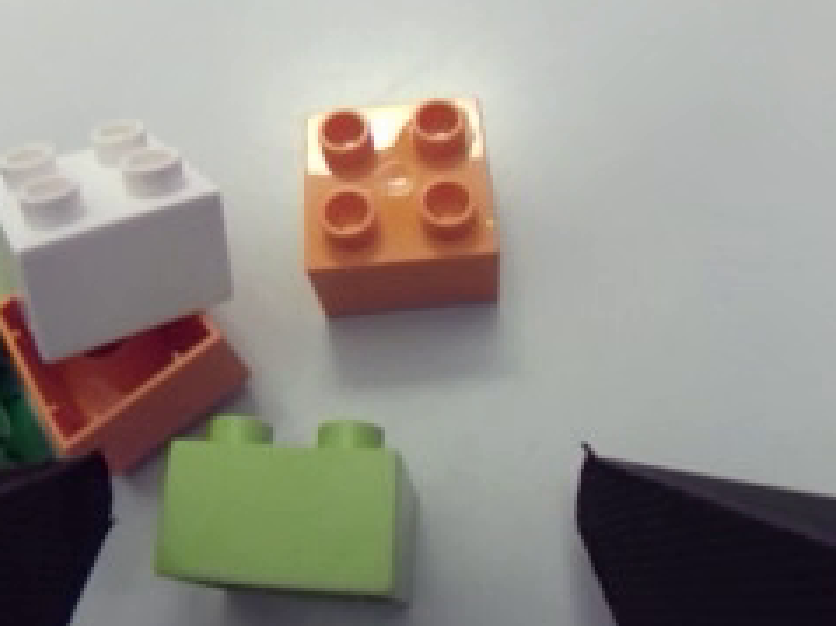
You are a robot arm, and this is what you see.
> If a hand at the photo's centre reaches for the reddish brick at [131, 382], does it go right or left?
left
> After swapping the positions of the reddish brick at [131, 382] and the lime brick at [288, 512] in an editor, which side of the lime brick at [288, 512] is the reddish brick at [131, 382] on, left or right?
right
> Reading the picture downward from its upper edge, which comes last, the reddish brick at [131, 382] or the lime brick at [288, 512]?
the lime brick
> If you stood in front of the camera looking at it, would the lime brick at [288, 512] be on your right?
yes
